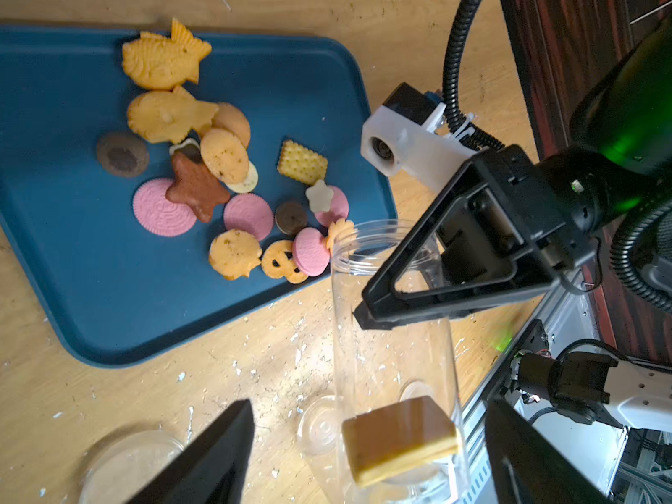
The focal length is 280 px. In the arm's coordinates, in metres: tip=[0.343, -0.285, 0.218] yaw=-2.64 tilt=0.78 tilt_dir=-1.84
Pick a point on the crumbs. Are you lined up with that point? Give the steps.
Crumbs: at (296, 353)
Where the gripper would land if lowered vertically: (240, 325)
Offset right in the image ≈ 0.056 m
Offset up in the image ≈ -0.033 m
Image right, in the arm's axes = (cos(yaw), sin(yaw)) = (cos(-2.64), sin(-2.64)) = (-0.877, -0.481)
Image up, in the arm's axes = (-sin(yaw), cos(yaw)) = (0.481, -0.877)
Move = offset right × image right + offset up × image up = 0.056 × (-0.877, -0.481) + (-0.033) × (0.481, -0.877) = (-0.065, 0.002) m
Goal = tip + move = (0.343, -0.285) + (-0.065, 0.002) = (0.278, -0.283) m
Distance to move = √((-0.065)² + 0.002²) = 0.065 m
Lined up (within 0.02 m)? 0.065 ≥ 0.02, so no
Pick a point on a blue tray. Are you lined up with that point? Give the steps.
Blue tray: at (38, 152)
Where the gripper would land if lowered vertically: (240, 325)
Offset right in the image ≈ -0.131 m
Offset up in the image ≈ 0.123 m
Image right, in the arm's axes = (cos(yaw), sin(yaw)) = (cos(-2.64), sin(-2.64)) = (-0.877, -0.481)
Image up, in the arm's axes = (-sin(yaw), cos(yaw)) = (0.481, -0.877)
Move = offset right × image right + offset up × image up = -0.131 × (-0.877, -0.481) + 0.123 × (0.481, -0.877) = (0.174, -0.045) m
Goal = tip + move = (0.343, -0.285) + (0.174, -0.045) = (0.517, -0.330) m
Distance to move = √(0.174² + (-0.045)²) = 0.180 m
Lined up (within 0.02 m)? 0.180 ≥ 0.02, so no
